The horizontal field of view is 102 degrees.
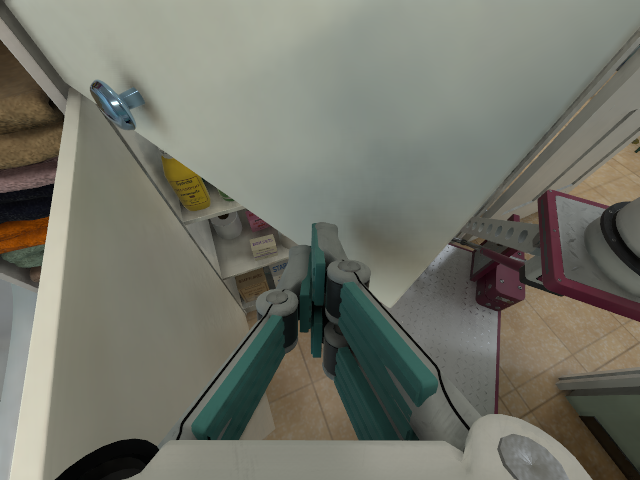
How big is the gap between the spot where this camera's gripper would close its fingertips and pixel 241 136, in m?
0.10

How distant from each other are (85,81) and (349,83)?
354 mm

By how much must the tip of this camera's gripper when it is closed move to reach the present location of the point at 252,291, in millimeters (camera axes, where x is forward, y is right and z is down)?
(1083, -312, 224)

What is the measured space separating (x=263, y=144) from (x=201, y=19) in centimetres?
6.0

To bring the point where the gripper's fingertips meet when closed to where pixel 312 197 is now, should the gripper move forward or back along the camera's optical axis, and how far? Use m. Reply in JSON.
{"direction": "forward", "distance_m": 0.032}

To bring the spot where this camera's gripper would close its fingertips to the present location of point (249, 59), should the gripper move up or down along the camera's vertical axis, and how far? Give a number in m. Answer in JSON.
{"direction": "up", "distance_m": 0.098}

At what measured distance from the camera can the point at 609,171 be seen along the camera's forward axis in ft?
6.84

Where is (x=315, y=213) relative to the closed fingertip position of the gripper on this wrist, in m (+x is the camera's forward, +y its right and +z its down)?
(0.043, 0.001, -0.035)

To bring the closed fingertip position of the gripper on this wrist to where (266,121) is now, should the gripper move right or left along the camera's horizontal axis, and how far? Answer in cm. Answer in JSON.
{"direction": "left", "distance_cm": 2.5}

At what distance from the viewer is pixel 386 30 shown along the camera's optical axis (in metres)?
0.08

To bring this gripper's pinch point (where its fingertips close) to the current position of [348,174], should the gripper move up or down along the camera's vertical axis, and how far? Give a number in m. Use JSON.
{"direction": "up", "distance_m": 0.049}

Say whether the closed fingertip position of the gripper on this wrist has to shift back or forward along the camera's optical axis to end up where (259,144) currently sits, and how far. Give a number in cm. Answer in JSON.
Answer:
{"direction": "forward", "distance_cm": 2.8}

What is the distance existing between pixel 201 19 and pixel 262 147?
2.46 inches

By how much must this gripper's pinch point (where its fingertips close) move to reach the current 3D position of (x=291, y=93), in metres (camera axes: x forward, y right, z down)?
(-0.015, -0.009, -0.082)

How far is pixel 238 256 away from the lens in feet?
3.34

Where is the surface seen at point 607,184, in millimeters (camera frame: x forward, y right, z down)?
(2003, 2225, -429)

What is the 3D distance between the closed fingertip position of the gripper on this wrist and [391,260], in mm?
53

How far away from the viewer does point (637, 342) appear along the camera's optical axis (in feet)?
4.49

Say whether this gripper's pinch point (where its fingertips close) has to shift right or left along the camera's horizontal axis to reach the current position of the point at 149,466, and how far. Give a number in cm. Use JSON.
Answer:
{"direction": "left", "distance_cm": 1.9}

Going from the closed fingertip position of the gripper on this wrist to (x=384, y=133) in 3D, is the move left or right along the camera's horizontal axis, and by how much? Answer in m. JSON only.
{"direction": "right", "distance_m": 0.029}
